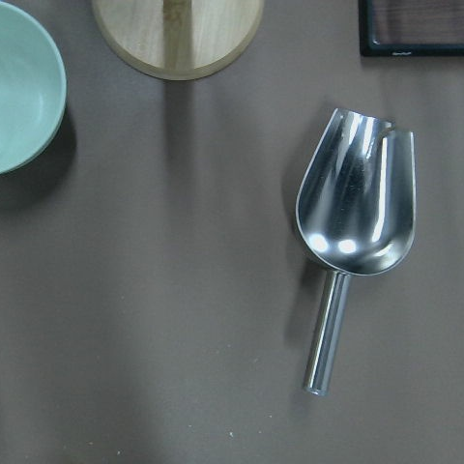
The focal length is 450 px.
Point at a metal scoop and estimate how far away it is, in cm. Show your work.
Position in the image: (356, 198)
Endpoints: (310, 252), (407, 252)
Size in pixels = 407 - 310 = 97 px
True size ≈ 7.7 cm
Distance from the camera = focal length · true size / size in pixels = 450 · 7.7 / 97 = 35.7 cm
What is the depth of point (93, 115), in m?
0.390
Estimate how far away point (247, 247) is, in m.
0.391
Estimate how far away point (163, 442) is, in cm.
38.2
